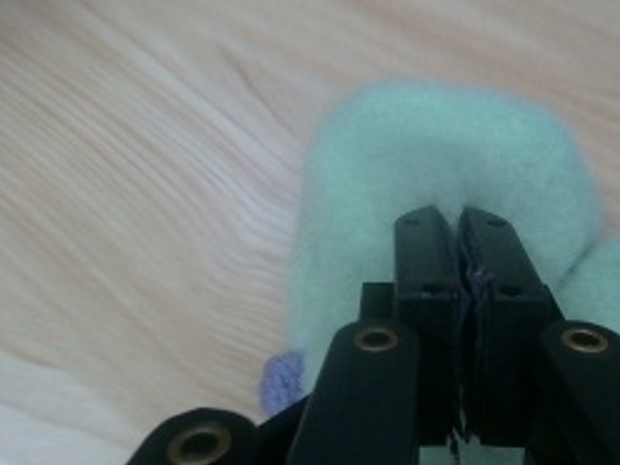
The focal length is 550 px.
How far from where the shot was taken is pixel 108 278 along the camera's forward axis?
14.3 centimetres

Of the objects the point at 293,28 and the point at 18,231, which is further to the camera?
the point at 293,28

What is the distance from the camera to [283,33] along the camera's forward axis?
17.5cm

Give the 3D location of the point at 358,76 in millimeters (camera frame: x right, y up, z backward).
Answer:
(15, 48, -165)

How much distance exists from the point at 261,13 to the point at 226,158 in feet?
0.185

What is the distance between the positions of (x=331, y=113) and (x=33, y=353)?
0.313 ft

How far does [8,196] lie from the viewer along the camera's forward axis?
157 mm

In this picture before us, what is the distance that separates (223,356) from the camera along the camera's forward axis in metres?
0.131

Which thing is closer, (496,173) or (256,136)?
(496,173)

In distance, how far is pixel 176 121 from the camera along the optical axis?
163mm

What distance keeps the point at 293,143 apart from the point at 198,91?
3.5cm

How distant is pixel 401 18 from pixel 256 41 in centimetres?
4.7

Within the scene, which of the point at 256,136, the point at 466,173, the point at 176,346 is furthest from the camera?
the point at 256,136

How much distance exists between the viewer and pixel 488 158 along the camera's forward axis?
0.094 m

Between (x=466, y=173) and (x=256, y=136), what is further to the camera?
(x=256, y=136)

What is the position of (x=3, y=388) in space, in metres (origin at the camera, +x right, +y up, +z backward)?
(-0.068, -0.035, -0.133)

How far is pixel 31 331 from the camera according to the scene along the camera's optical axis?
0.139 m

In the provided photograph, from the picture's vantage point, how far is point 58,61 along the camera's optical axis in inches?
6.99

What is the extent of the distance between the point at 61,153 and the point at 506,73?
0.429 ft

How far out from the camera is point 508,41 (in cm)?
16.6

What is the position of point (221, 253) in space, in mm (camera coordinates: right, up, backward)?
(-22, -5, -143)

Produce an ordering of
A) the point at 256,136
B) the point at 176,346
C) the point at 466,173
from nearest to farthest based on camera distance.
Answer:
1. the point at 466,173
2. the point at 176,346
3. the point at 256,136

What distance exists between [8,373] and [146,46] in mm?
101
